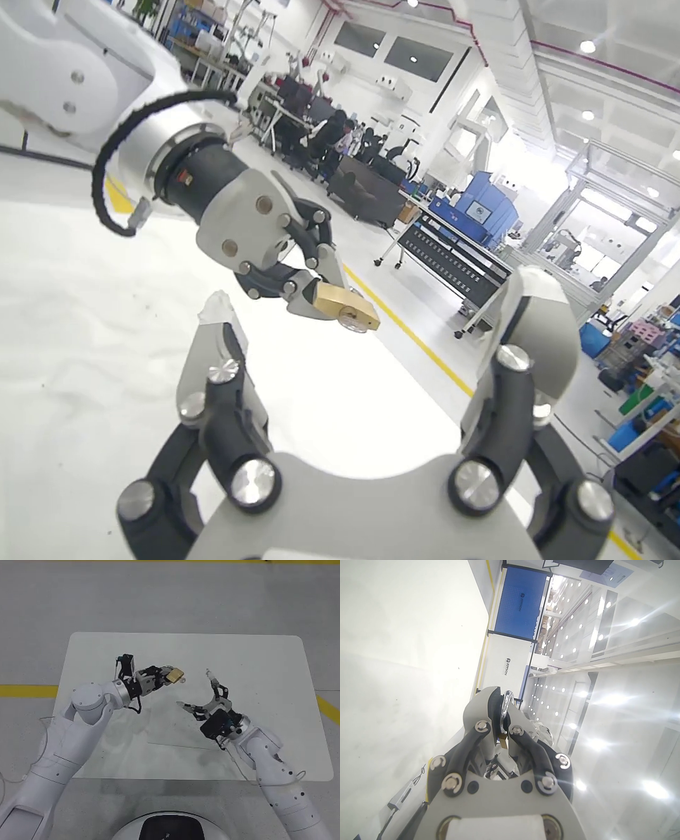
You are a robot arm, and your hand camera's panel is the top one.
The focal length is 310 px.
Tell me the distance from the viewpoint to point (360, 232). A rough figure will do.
About 393 cm from the camera.
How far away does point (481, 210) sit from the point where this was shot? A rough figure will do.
The camera is 610 cm from point (481, 210).
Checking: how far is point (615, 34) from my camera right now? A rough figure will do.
The camera is 318 cm from point (615, 34).
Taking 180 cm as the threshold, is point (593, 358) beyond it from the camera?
yes
